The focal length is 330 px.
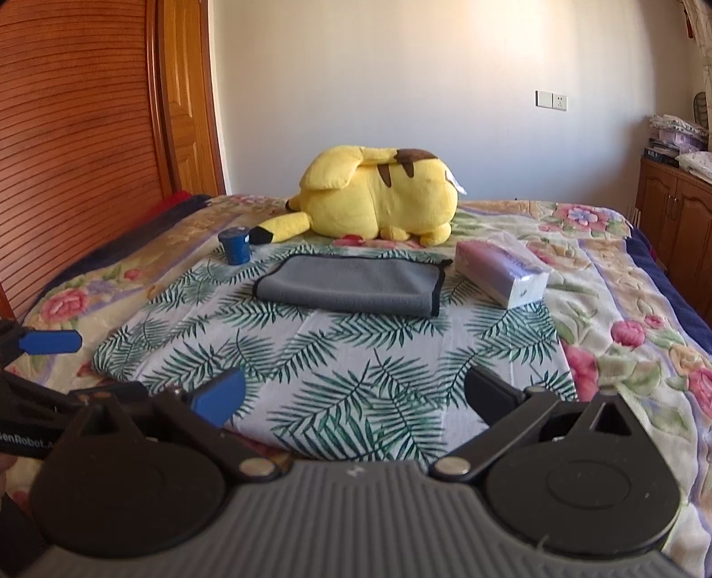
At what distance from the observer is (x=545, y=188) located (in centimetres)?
149.5

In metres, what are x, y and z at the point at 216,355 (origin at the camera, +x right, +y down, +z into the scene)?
(-0.186, 0.088, 0.411)

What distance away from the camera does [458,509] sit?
4.4 cm

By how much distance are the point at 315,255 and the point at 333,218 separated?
5.92 inches

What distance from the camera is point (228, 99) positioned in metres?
1.71

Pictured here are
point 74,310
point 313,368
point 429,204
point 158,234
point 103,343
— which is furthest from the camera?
point 158,234

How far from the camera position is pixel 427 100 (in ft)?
4.80

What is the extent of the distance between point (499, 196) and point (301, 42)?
1.38 m

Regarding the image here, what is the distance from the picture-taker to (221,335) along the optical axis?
0.45 meters

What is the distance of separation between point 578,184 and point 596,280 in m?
1.22

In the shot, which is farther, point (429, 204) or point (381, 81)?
point (381, 81)

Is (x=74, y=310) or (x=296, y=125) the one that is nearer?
(x=74, y=310)

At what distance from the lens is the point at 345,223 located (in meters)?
0.76

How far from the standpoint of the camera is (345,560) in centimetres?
3.5

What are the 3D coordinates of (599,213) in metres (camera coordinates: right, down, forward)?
(0.763, -0.237, 0.818)

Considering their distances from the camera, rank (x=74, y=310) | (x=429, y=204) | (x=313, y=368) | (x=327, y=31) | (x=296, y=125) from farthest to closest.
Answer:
(x=296, y=125) > (x=327, y=31) > (x=429, y=204) > (x=74, y=310) > (x=313, y=368)

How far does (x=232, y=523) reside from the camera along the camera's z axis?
0.132 ft

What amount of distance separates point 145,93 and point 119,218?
415 millimetres

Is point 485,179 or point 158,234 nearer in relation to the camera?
point 158,234

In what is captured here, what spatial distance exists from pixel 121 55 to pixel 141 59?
8.9 centimetres

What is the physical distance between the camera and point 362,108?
1573 millimetres

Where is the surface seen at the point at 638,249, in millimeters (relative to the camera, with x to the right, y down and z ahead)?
(792, -114, 677)

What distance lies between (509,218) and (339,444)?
0.81 meters
